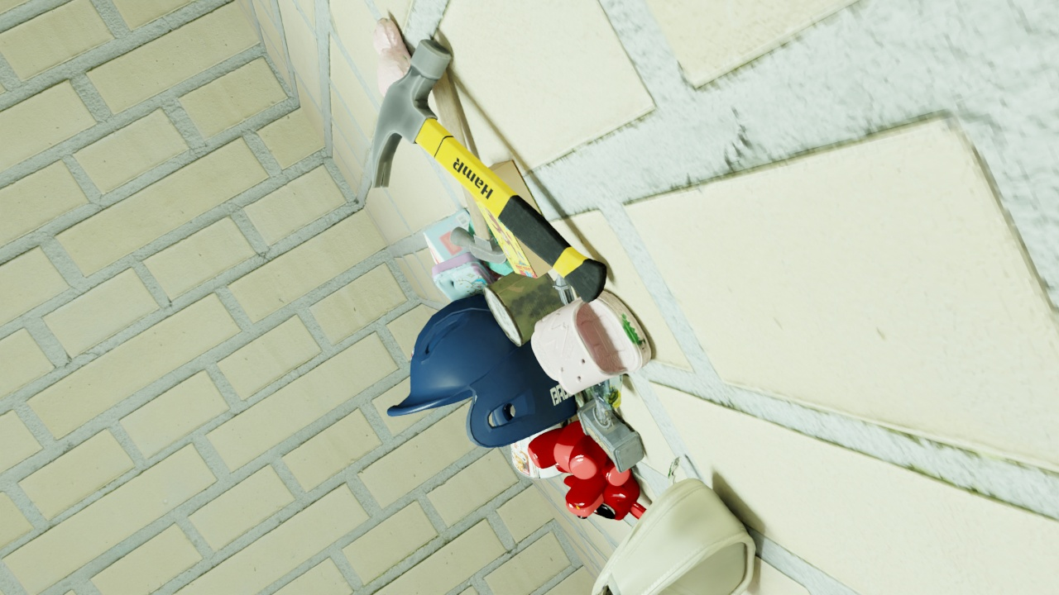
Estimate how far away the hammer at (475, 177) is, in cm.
78.8
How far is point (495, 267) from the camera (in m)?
1.07
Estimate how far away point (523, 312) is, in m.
0.95
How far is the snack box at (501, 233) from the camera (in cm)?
86.8
